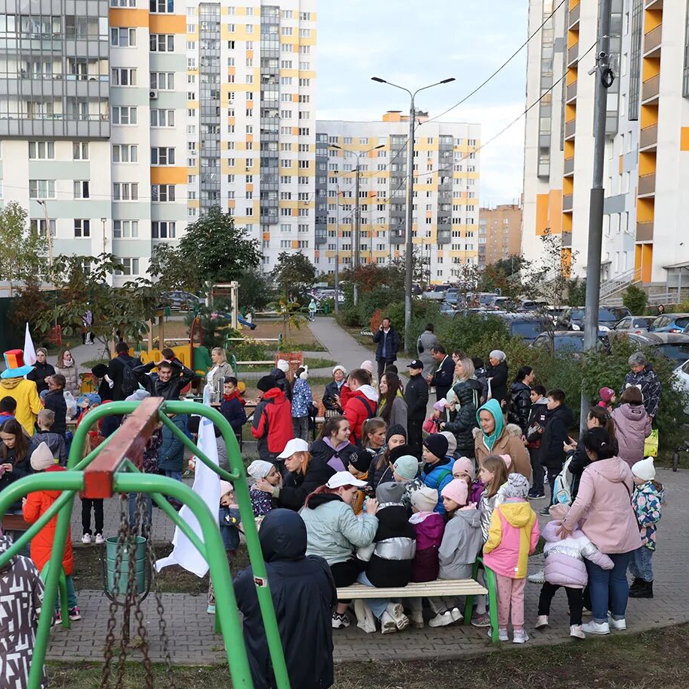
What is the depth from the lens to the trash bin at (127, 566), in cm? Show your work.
Edge pixels: (120, 534), (120, 597)
Actual span across the view ~ 29.4 cm
Span in the image = 597 - 534 = 63 px
Focal length ~ 1260 px
Depth = focal length * actual span / span in the image = 1260 * 29.4 / 63 = 588.0 cm
